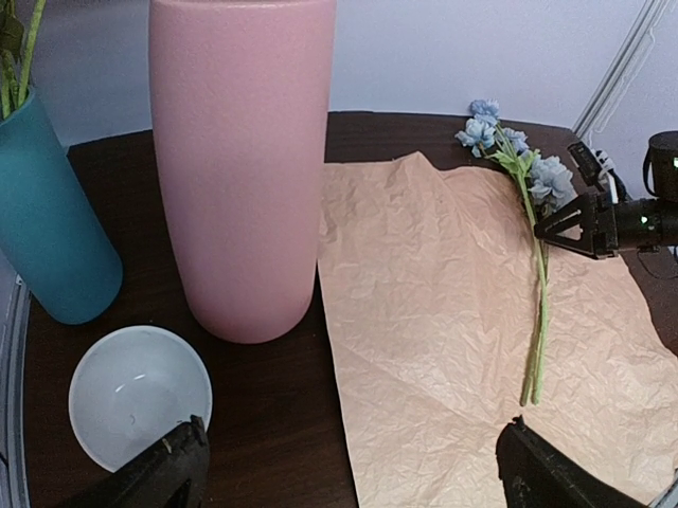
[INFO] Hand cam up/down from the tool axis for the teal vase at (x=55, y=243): up
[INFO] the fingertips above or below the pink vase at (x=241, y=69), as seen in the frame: below
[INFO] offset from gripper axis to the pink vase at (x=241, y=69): left: 4.5 cm; up: 10.5 cm
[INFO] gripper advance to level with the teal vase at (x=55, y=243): 12.9 cm
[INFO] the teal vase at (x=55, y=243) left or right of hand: left
